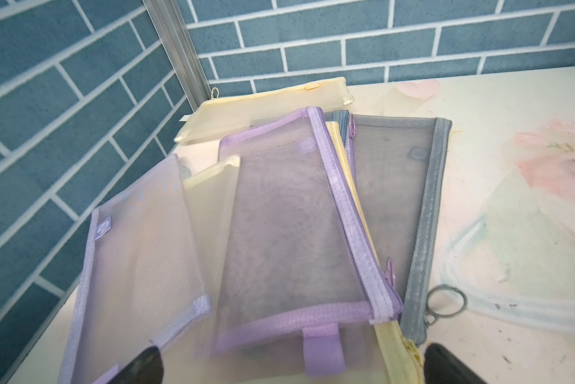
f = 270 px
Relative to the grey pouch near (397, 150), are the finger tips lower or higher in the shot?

The finger tips are lower in the shot.

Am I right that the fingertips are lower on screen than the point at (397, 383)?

Nope.

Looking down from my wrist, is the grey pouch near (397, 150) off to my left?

nope

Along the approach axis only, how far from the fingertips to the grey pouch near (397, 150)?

About 21 centimetres along the axis.

